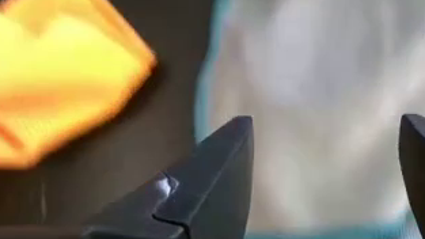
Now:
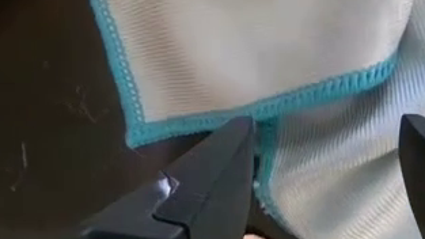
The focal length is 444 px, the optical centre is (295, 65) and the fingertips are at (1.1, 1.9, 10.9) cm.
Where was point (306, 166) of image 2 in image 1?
out of view
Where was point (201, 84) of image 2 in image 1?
[270, 212]
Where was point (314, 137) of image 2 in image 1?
out of view
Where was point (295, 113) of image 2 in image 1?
out of view
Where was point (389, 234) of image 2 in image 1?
out of view
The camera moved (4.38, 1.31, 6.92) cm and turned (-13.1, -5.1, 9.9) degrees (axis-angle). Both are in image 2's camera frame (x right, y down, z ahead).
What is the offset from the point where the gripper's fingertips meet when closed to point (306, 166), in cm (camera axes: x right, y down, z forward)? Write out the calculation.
In image 1: out of view, so can't triangulate
Depth ≈ 12.7 cm
Right of the camera = (x - centre x) · depth / focal length = (306 - 295) · 12.7 / 444 = 0.3 cm
Down from the camera = (y - centre y) · depth / focal length = (166 - 65) · 12.7 / 444 = 2.9 cm
Offset = (right, down, depth) - fingertips = (0.3, 2.9, 12.7) - (1.1, 1.9, 10.9) = (-0.8, 1.0, 1.8) cm
Would closing now pinch that exact spot? maybe
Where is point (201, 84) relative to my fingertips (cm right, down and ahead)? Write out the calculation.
In image 1: (270, 212)
Lens distortion: small
Corrected for the turn = (270, 212) rotated by (13.1, 5.1, -9.9) degrees = (326, 105)
Shift in x = 326 - 201 = 125 px
Pixels from centre = 326 - 295 = 31 px
Depth = (focal length · move right - pixels from centre · move ahead) / shift = (444 · 4.38 - 31 · 6.92) / 125 = (1944.72 - 214.52) / 125 = 1730.2 / 125 = 13.8 cm
Right of the camera = (x - centre x) · depth / focal length = (201 - 295) · 13.8 / 444 = -2.9 cm
Down from the camera = (y - centre y) · depth / focal length = (84 - 65) · 13.8 / 444 = 0.6 cm
Offset = (right, down, depth) - fingertips = (-2.9, 0.6, 13.8) - (1.1, 1.9, 10.9) = (-4.0, -1.3, 2.9) cm
Would closing now pinch that exact spot? no
